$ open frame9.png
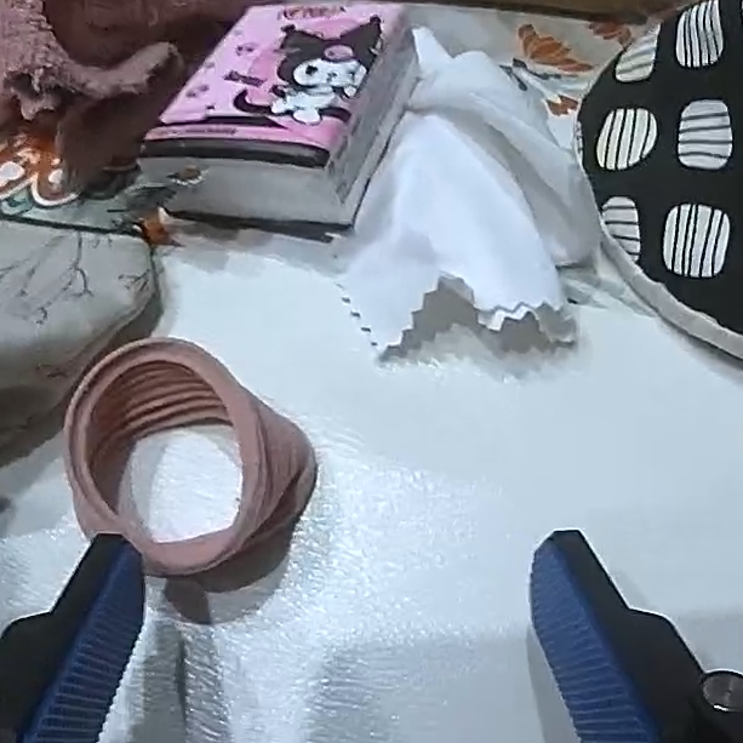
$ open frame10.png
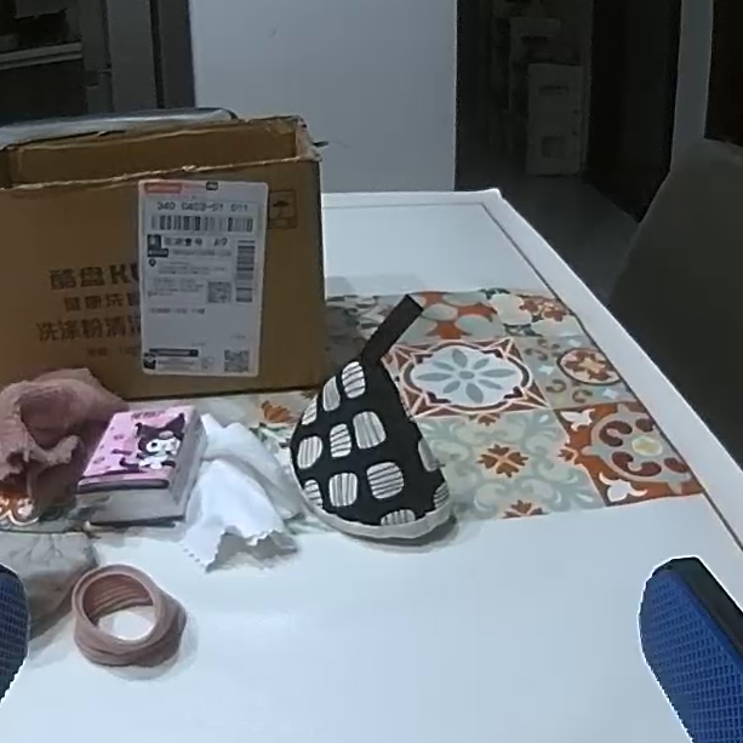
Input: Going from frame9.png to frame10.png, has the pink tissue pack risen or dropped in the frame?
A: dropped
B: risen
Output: A
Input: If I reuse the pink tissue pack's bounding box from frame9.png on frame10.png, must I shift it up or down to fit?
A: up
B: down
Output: B
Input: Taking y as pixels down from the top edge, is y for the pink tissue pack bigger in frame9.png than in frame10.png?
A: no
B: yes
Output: A
